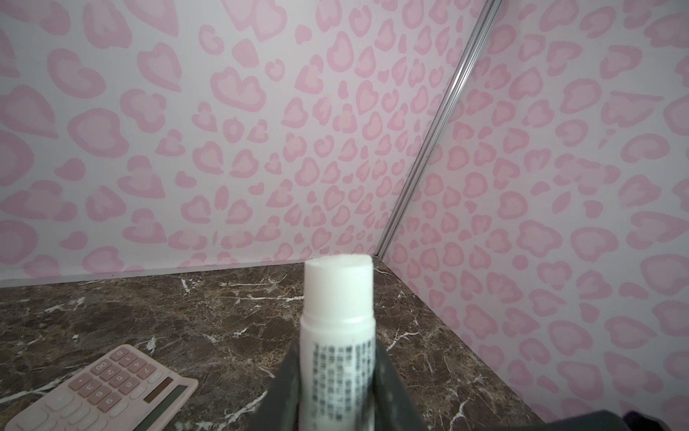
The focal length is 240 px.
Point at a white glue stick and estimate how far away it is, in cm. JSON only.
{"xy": [338, 322], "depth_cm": 7.1}
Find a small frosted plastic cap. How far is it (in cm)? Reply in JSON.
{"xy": [338, 277], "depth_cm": 7.3}
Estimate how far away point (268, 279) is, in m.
0.597
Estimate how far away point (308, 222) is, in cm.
70.1
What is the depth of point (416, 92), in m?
0.707
